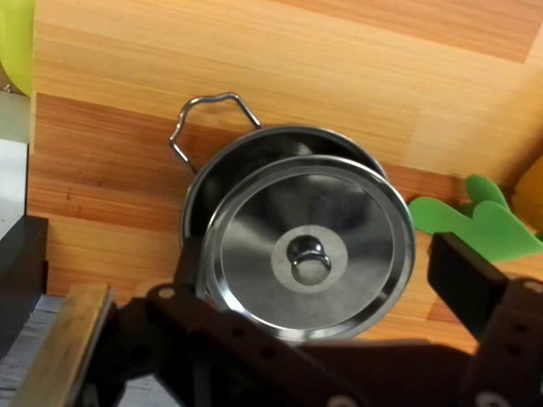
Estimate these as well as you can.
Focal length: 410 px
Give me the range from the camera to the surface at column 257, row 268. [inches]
about 7.1 inches
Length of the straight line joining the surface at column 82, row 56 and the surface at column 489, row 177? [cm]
about 20.6 centimeters
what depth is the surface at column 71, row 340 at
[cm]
about 9.1 centimeters
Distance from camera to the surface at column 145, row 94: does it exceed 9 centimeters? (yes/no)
yes
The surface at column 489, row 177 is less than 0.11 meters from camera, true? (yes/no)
no
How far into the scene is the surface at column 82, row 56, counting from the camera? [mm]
about 177 millimeters
